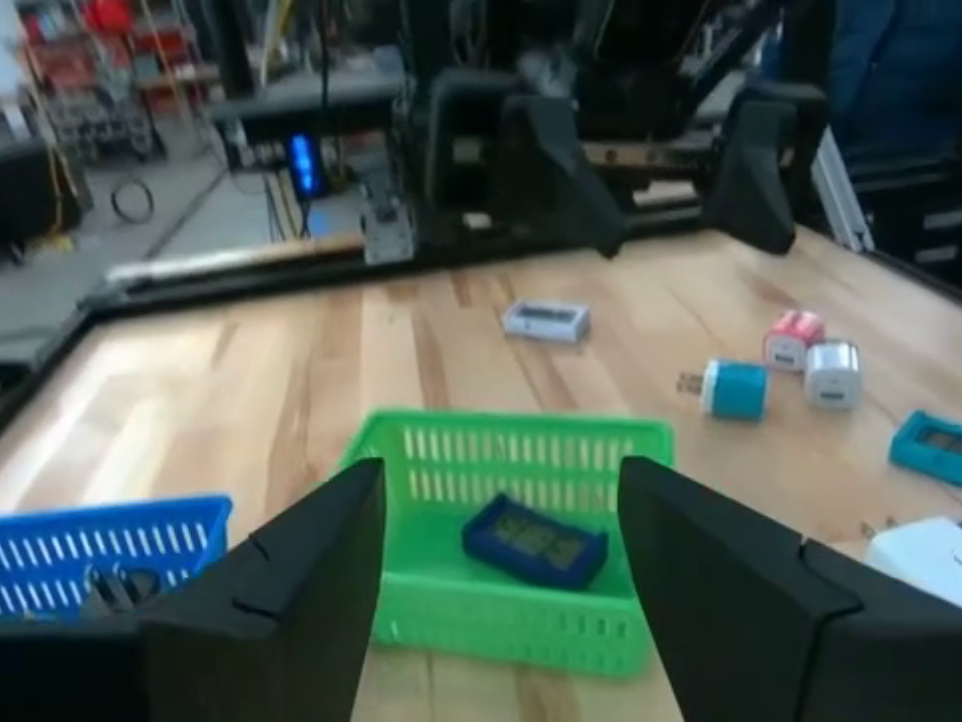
How far forward is the white charger cube located at [924, 552], measured from the fingertips along where the gripper points? Tell me briefly.
120 mm ahead.
Along the approach direction, how far is the blue tray located at [3, 564] past the fingertips? Tell me briefly.
155 mm along the approach axis.
remaining gripper advance to the green tray located at [455, 608]? Tell me briefly.
About 103 mm.
Give the horizontal offset in the image from the fingertips to the blue tray located at [3, 564]. Tell me briefly.
It's 219 mm to the left.
